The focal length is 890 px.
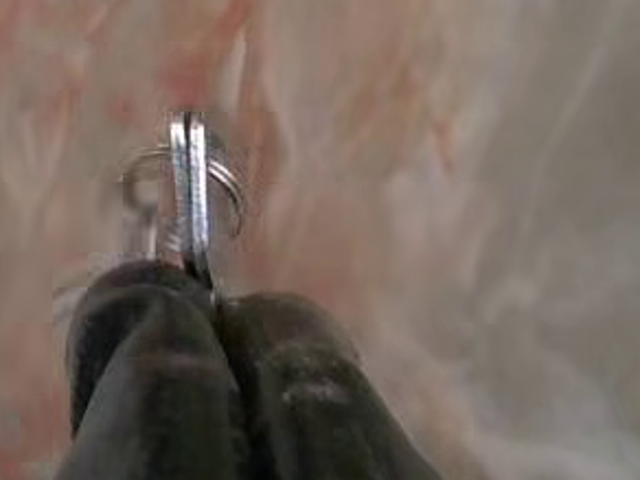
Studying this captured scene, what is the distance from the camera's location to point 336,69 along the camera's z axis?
0.295 m

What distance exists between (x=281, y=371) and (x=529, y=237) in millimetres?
187

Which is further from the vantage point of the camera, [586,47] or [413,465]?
[586,47]

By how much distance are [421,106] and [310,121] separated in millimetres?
47

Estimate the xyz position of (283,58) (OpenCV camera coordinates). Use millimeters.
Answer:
(-14, -64, 311)

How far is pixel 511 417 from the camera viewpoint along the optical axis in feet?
0.856

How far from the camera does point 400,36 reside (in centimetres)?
27.5

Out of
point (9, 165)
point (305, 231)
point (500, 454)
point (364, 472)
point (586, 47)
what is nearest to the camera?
point (364, 472)

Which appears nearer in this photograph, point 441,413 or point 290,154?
point 441,413

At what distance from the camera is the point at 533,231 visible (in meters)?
0.250

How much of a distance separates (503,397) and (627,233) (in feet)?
0.199

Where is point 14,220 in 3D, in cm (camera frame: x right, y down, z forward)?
(-17.2, -1.2, 47.7)

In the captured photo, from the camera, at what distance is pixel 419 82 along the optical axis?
272 millimetres

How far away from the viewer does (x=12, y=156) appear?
1.546 feet

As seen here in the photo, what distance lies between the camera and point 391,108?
0.921 ft

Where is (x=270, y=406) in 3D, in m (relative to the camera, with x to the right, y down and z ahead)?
(-0.004, 0.013, 0.070)

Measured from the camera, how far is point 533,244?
25.1cm

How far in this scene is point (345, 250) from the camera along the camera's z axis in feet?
0.985

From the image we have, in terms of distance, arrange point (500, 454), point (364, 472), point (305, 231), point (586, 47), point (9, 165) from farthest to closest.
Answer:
point (9, 165) > point (305, 231) > point (500, 454) > point (586, 47) > point (364, 472)

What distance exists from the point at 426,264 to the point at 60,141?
22.9 centimetres

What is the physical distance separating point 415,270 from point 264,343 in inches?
7.96

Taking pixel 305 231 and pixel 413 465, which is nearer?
pixel 413 465

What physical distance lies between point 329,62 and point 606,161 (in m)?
0.100
